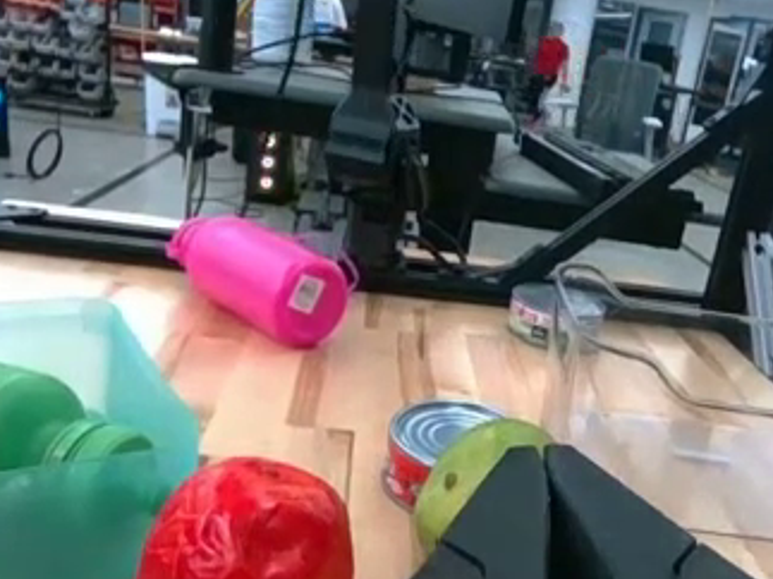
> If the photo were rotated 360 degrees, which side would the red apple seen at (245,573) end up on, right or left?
left
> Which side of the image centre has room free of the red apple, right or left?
right
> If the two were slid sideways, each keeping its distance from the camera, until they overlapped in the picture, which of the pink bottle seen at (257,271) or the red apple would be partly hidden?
the pink bottle
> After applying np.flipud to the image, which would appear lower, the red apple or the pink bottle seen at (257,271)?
the pink bottle
